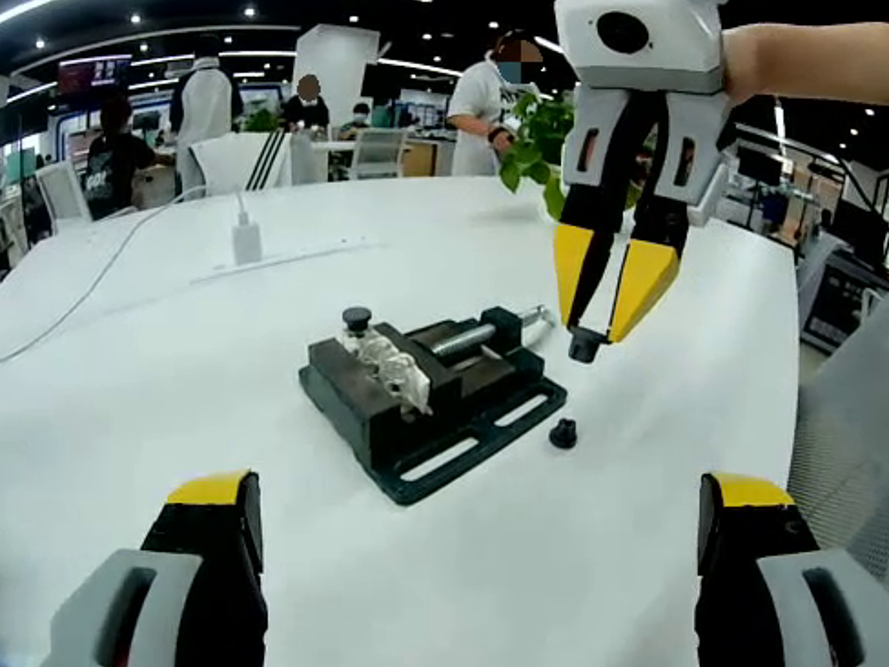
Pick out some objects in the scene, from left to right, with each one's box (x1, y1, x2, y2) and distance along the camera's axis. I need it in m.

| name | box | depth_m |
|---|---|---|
| white office chair | [350, 128, 410, 180] | 2.914 |
| silver metal part | [430, 304, 548, 357] | 0.270 |
| green potted plant | [499, 93, 641, 221] | 0.712 |
| black monitor | [738, 148, 783, 186] | 3.575 |

